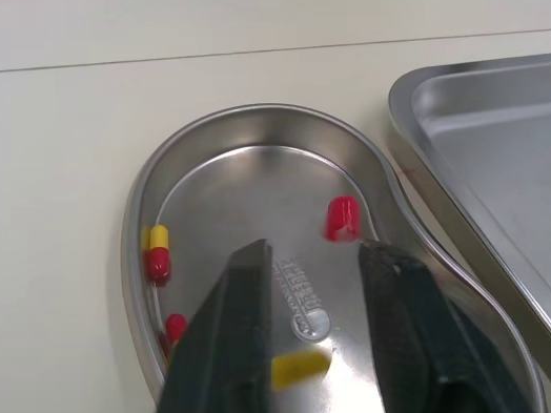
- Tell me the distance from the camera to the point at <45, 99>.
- 21.6 centimetres
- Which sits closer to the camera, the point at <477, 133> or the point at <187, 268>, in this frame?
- The point at <187, 268>
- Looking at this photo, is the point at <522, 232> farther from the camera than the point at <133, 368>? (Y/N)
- Y
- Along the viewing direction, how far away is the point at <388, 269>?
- 7.9 centimetres
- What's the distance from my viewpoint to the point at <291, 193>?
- 18.8 centimetres
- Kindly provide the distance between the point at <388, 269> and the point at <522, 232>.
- 14.9 centimetres
